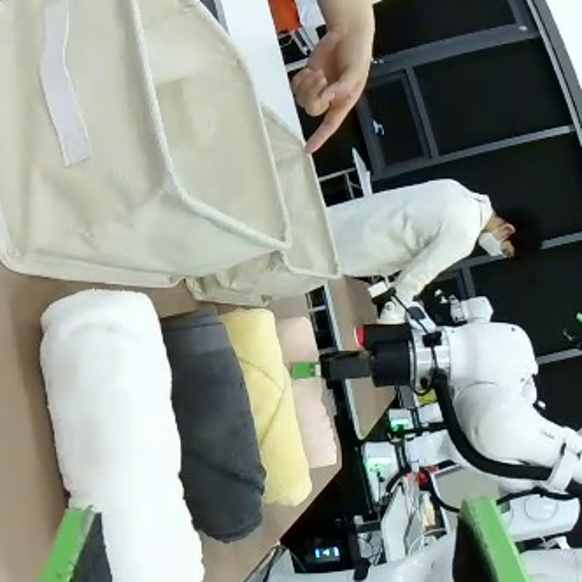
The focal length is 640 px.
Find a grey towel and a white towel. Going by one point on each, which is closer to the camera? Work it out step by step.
Grey towel: at (221, 468), depth ≈ 53.8 cm
White towel: at (107, 377), depth ≈ 38.7 cm
Depths: 38.7 < 53.8
Closer: white towel
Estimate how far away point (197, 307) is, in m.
0.71
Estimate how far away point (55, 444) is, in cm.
41.3
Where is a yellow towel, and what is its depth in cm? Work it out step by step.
Position in the image: (251, 328)
Opposite edges: (246, 311), (293, 503)
Apparent size = √((293 − 246)² + (503 − 311)²) = 198 px
Actual size ≈ 21.9 cm
Depth = focal length × actual size / apparent size = 640 × 21.9 / 198 = 70.8 cm
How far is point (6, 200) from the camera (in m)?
0.40
